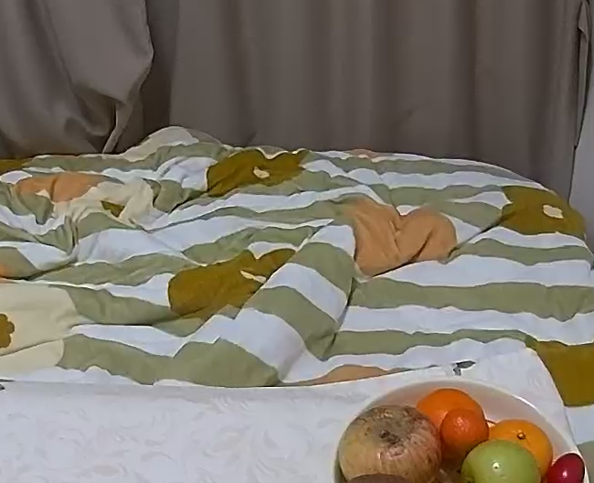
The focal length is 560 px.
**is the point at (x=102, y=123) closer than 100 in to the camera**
yes

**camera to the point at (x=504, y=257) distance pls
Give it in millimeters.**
It's about 991 mm away.

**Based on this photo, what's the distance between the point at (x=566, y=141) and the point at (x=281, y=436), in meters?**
Estimated: 1.252 m.

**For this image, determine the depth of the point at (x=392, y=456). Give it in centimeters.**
Looks like 34.4 cm.

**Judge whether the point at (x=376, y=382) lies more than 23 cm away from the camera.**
yes

